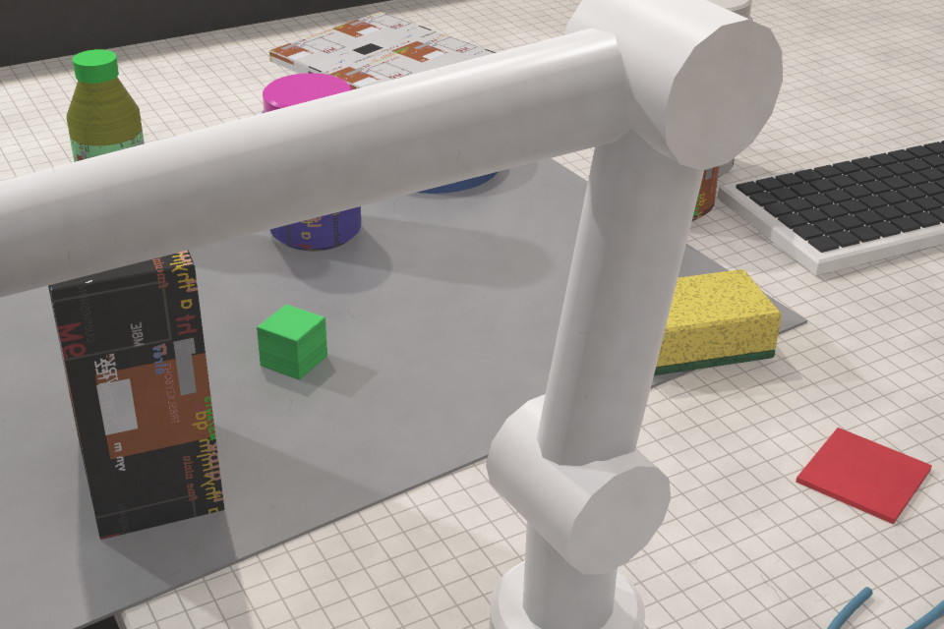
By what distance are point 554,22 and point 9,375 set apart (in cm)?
75.7

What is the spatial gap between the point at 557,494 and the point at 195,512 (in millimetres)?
252

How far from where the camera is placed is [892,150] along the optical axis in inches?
42.70

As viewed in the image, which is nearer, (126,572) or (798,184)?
(126,572)

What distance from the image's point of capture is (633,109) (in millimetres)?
464

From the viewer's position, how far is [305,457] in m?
0.755

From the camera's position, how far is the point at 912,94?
1.219 meters

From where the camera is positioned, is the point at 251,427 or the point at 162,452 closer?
the point at 162,452

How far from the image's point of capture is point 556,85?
1.523ft

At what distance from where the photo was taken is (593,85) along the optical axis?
0.463m

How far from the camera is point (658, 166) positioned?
0.479 metres

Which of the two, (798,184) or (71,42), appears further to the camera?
(71,42)

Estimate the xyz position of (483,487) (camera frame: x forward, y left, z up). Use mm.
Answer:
(738, -7, -100)

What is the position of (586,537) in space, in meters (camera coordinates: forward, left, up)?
(0.544, -0.049, -0.095)

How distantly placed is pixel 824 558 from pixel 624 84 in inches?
13.52

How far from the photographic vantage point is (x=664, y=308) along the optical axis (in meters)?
0.516

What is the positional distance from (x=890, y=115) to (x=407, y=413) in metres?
0.625
